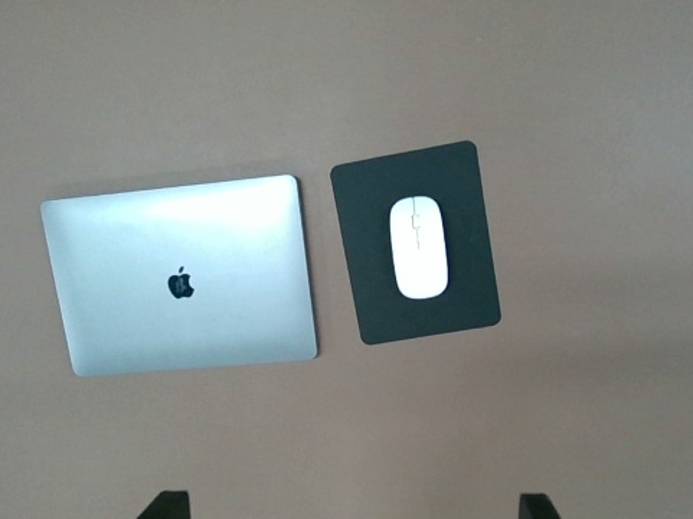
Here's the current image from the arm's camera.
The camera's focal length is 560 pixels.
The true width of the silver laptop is twenty-one centimetres.
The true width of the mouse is six centimetres.
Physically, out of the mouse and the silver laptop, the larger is the silver laptop.
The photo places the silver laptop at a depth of sixty-five centimetres.
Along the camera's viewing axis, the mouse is sixty-two centimetres out.
